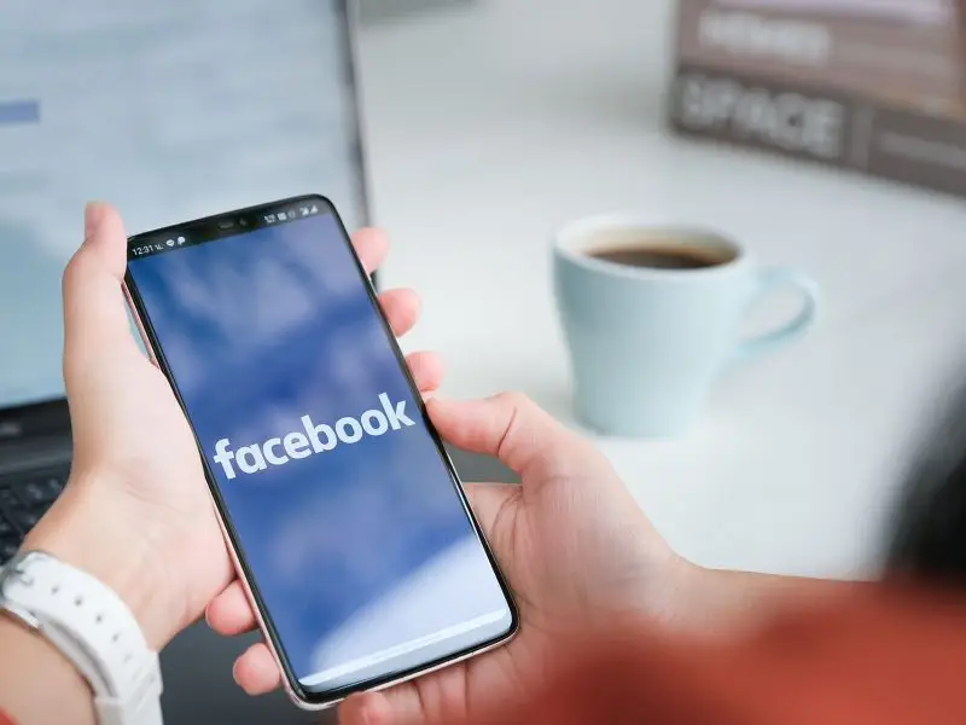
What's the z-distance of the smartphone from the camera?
20.0 inches
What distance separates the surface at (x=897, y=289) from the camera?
27.3 inches
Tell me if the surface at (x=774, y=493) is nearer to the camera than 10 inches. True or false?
False
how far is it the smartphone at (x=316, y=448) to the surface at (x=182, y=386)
1.7 inches
